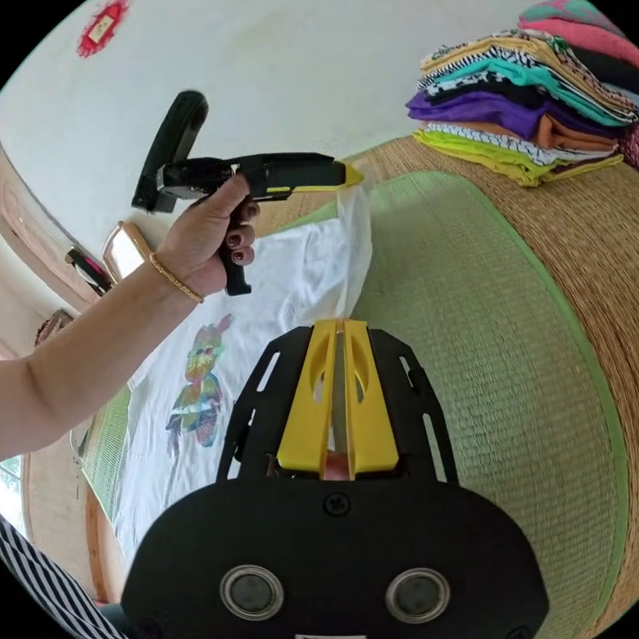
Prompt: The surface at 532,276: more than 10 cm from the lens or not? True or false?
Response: True

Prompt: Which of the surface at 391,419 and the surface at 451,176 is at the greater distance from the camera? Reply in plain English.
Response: The surface at 451,176 is further.

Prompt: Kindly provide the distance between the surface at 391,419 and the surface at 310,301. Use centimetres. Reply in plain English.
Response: Somewhere around 22.6 cm.

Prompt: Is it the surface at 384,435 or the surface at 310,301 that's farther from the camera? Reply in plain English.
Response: It's the surface at 310,301.

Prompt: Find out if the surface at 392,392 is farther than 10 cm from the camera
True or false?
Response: False

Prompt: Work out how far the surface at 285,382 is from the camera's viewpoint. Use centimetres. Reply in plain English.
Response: 8.2 cm.

